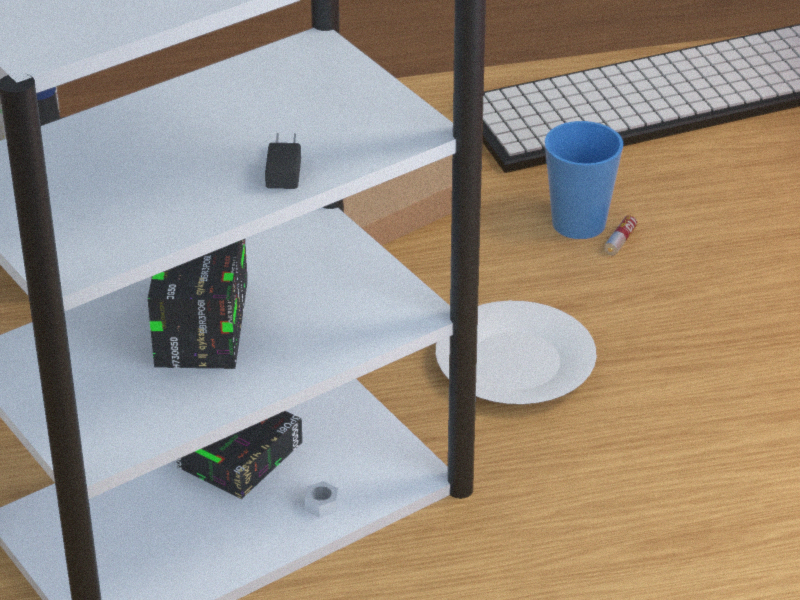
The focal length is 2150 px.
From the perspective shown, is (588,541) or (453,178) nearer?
(453,178)

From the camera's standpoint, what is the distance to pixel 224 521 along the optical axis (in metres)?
1.747

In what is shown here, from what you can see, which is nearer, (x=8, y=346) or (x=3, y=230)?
(x=3, y=230)

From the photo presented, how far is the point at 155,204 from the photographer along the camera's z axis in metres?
1.502

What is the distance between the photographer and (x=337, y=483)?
178.1cm

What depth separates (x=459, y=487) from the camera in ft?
5.826

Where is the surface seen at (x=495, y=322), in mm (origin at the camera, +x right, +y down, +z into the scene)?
(87, 20, 1950)

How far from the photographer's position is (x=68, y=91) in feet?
12.824

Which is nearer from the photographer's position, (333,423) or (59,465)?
(59,465)

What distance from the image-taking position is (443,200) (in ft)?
6.818

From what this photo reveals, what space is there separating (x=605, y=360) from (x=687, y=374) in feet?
0.243

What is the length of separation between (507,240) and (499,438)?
0.927ft

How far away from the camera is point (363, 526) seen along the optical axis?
68.57 inches

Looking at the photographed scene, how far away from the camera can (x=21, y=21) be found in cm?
136.4

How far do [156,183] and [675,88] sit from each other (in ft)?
2.838

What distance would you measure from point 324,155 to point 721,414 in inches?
19.81

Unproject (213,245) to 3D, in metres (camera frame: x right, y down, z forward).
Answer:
(-0.128, -0.038, 1.477)

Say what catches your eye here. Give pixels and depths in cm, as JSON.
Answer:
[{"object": "keyboard", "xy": [648, 95], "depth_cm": 222.8}, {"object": "battery", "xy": [620, 235], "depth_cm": 204.5}]
